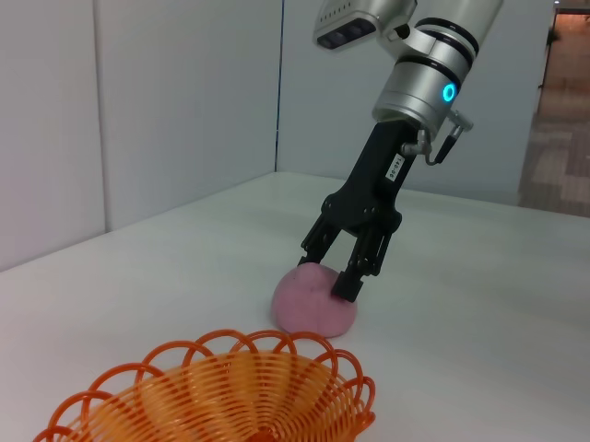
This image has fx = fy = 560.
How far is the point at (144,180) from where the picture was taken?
25.4 inches.
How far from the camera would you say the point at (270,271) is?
20.8 inches.
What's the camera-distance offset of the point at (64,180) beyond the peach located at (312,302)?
5.6 inches.
